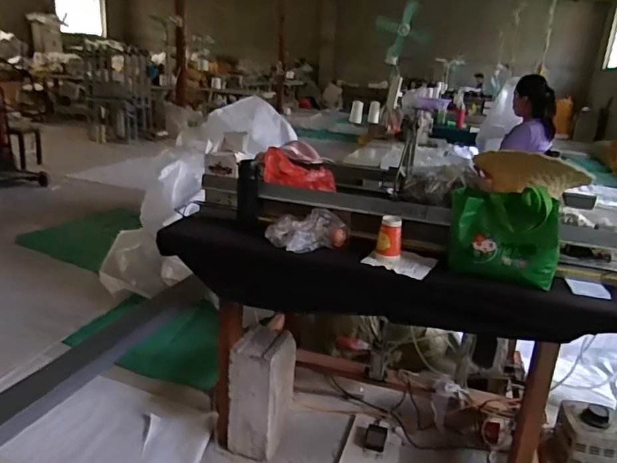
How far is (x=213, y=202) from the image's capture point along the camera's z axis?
1564 millimetres

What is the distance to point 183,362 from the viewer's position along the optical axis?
7.932 feet

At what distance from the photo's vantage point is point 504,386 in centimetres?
185.4

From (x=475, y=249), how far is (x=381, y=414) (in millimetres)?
928

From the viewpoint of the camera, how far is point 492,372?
184.6 cm

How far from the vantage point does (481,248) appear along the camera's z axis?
1.206m

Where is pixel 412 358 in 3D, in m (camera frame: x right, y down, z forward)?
(0.428, 0.522, 2.022)

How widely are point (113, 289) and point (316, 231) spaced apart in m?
1.737

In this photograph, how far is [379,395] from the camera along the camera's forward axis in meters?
1.929

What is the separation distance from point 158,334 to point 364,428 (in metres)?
1.100

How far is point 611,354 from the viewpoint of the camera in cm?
206.9

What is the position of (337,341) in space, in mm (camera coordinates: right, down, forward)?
(128, 488, 2179)

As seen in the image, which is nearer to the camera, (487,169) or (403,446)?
(487,169)

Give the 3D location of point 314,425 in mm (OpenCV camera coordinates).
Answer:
(20, 701, 1777)

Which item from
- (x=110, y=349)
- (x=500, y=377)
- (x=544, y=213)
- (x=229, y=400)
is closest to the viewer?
(x=544, y=213)

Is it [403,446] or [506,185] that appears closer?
[506,185]

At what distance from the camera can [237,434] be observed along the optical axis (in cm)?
162.6

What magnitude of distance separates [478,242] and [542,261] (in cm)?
15.3

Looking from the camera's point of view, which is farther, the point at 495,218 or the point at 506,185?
the point at 506,185

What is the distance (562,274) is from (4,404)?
1402mm

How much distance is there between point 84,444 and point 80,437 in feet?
0.125

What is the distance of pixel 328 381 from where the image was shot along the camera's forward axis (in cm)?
207.5

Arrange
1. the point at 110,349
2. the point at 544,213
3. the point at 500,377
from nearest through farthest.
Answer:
the point at 544,213 → the point at 110,349 → the point at 500,377
